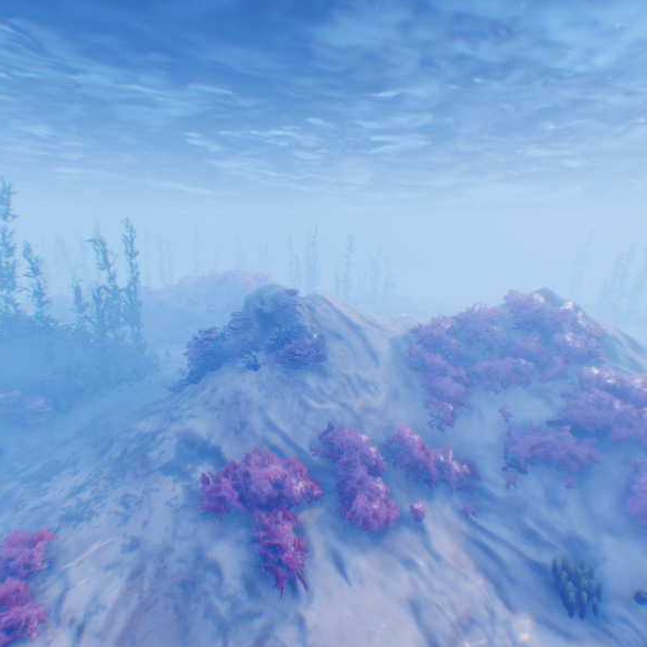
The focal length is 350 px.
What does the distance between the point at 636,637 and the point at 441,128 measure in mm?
21012

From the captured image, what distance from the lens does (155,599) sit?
6263 mm

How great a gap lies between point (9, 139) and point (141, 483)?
24.9 meters

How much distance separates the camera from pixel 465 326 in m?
13.9

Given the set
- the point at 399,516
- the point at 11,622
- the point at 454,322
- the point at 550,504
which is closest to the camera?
the point at 11,622

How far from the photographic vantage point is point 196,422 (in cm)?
1014

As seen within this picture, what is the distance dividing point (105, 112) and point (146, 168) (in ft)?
41.8

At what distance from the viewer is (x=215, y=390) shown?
36.5 feet

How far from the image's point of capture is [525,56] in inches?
493

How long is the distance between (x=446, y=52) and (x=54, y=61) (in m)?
13.8

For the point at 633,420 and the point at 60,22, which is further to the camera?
the point at 60,22

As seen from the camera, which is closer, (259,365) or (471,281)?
(259,365)

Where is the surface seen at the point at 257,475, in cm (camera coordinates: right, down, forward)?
(-154, 351, 799)

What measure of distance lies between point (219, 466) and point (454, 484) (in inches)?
248

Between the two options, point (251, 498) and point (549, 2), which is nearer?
point (251, 498)

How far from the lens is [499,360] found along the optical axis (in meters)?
12.6

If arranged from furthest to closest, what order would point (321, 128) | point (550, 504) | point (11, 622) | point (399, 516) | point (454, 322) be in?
1. point (321, 128)
2. point (454, 322)
3. point (550, 504)
4. point (399, 516)
5. point (11, 622)

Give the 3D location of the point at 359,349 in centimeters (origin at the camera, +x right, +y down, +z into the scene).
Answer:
(128, 97, 1266)

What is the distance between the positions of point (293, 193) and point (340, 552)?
40544mm

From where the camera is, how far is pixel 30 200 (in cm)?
4876

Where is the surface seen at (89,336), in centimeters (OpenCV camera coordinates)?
(-1186, 70, 1745)

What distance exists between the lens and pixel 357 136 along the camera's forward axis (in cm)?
2097

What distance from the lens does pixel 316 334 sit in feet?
41.9
